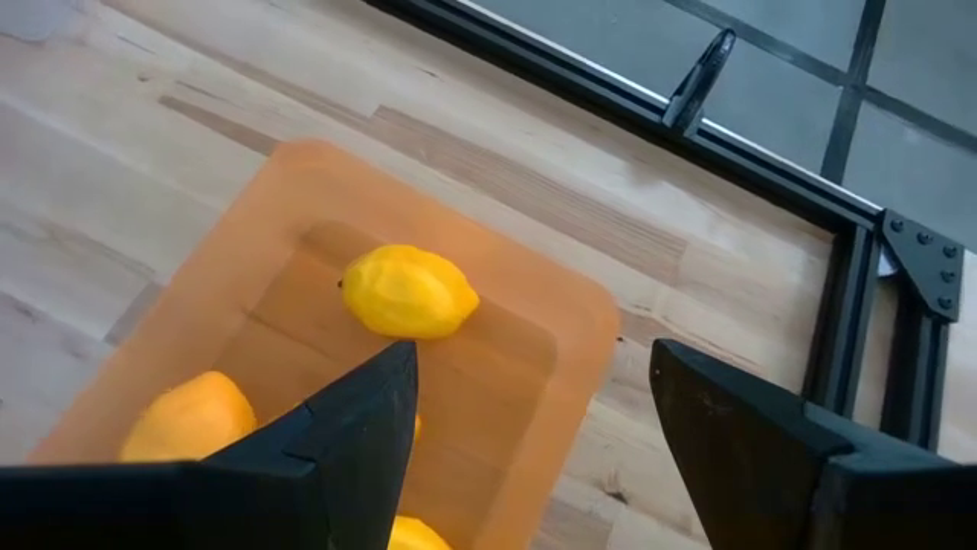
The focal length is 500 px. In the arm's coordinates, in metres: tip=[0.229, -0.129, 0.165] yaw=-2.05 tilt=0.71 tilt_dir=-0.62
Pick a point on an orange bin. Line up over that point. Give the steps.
Orange bin: pixel (249, 320)
Going straight down, the gripper lands at: (478, 415)
Offset right in the picture ≈ -0.129 m
Offset up in the picture ≈ 0.048 m
Picture right, in the arm's axes = (cos(yaw), sin(yaw)) = (cos(-2.05), sin(-2.05)) = (-0.461, -0.887)
Picture up, in the arm's axes = (-sin(yaw), cos(yaw)) = (0.887, -0.461)
Move = offset right × picture right + offset up × picture up = -0.129 × (-0.461, -0.887) + 0.048 × (0.887, -0.461) = (0.102, 0.092) m
Goal = tip + move = (0.229, -0.129) + (0.102, 0.092) = (0.331, -0.037) m
Length of the move = √(0.102² + 0.092²) = 0.137 m
Lined up before moving (within 0.02 m)? 0.137 ≥ 0.02, so no
